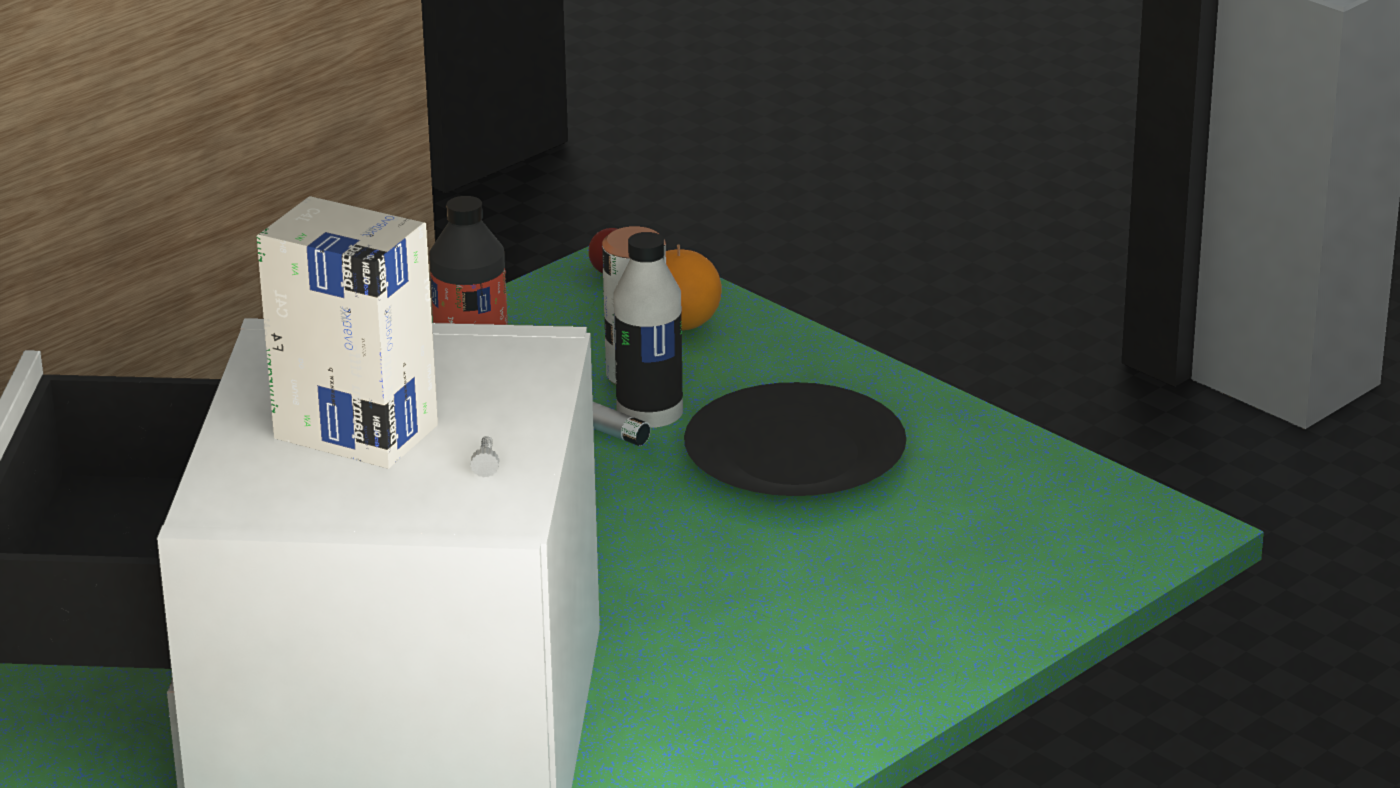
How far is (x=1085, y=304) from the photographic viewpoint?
4.575 meters

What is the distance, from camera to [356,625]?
221.4cm

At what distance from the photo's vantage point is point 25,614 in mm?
2260

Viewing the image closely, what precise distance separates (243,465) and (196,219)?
90.7 centimetres

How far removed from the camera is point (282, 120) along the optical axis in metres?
3.170

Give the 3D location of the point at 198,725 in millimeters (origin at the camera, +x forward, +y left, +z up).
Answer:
(2265, 339, -224)

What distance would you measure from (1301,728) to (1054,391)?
77.9cm

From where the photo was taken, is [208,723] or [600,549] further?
[600,549]

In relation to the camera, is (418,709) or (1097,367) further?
(1097,367)

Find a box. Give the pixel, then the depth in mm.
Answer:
(348, 330), 2222 mm

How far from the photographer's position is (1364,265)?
166.62 inches

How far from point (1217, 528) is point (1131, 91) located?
257.7 cm

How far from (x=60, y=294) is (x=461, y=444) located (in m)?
0.879

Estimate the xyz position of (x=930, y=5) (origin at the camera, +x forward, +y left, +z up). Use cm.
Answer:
(546.1, -37.5, 63.2)

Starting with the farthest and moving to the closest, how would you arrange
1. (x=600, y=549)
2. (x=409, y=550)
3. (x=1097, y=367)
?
(x=1097, y=367) → (x=600, y=549) → (x=409, y=550)

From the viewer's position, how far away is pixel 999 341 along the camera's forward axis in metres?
4.488

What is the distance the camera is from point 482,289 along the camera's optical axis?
2850 millimetres

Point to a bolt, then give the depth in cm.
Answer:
(485,459), 224.6 cm

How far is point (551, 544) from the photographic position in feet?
7.255
